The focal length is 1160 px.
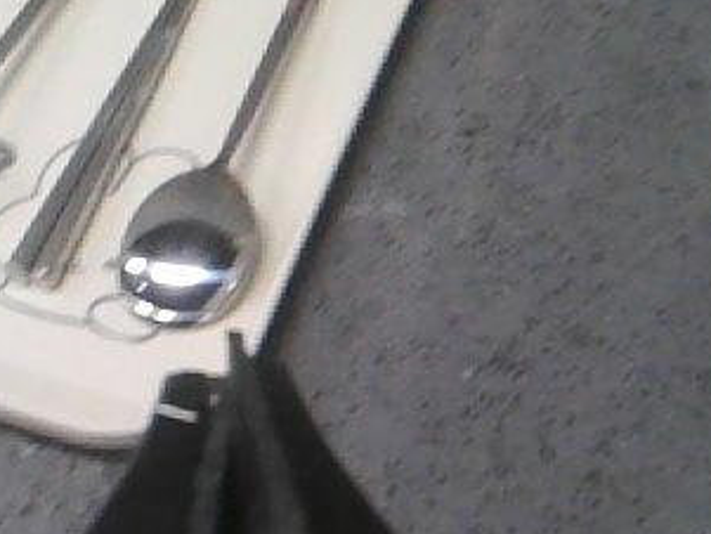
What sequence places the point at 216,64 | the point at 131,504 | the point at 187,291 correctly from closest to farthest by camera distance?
the point at 131,504, the point at 187,291, the point at 216,64

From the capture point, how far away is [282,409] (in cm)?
10.4

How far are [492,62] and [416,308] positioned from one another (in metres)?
0.111

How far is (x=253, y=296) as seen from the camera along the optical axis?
0.312 meters

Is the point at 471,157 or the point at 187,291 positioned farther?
the point at 471,157

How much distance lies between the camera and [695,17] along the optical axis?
412 millimetres

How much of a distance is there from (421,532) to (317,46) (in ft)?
0.582

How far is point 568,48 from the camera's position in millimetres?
397

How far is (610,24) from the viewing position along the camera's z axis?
1.333 feet

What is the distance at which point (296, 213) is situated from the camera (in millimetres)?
334

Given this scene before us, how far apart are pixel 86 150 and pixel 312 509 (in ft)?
0.889

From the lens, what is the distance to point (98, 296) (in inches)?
12.22

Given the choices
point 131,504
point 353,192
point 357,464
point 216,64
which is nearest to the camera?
point 131,504

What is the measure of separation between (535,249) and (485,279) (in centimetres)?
1.9

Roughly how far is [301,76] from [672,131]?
115 millimetres

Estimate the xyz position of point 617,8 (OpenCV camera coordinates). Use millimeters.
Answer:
(91, -90, 413)

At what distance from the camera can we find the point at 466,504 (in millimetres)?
279

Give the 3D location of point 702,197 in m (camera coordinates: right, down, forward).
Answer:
(0.099, -0.021, 0.352)

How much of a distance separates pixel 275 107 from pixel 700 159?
0.128 m

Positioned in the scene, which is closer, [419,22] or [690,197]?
[690,197]

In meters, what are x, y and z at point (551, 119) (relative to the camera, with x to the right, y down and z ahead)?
(0.061, -0.046, 0.371)

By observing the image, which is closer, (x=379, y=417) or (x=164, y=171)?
(x=379, y=417)

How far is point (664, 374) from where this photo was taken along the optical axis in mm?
308
